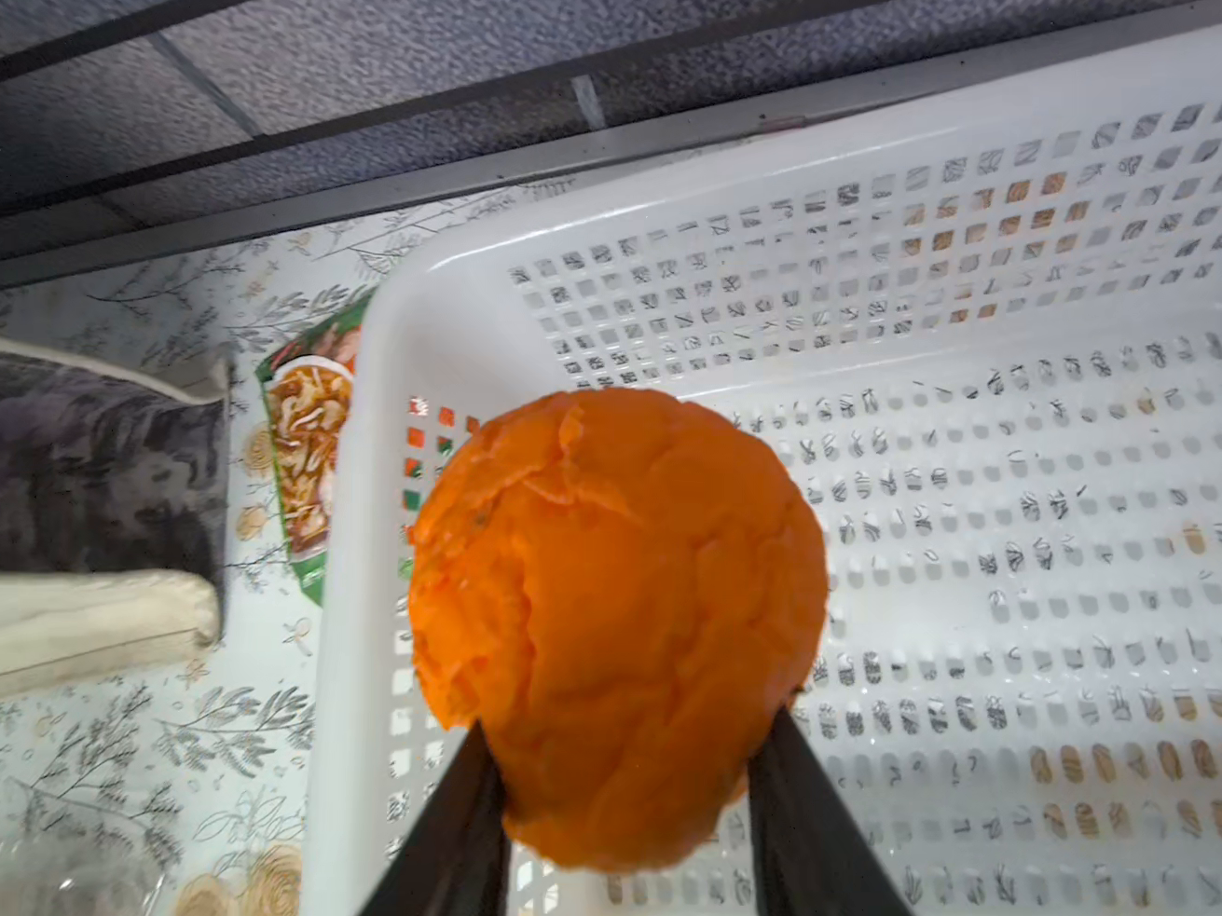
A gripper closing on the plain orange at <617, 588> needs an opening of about 6 cm.
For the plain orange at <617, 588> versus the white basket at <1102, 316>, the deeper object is the white basket.
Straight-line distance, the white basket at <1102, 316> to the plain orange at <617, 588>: 26 cm.
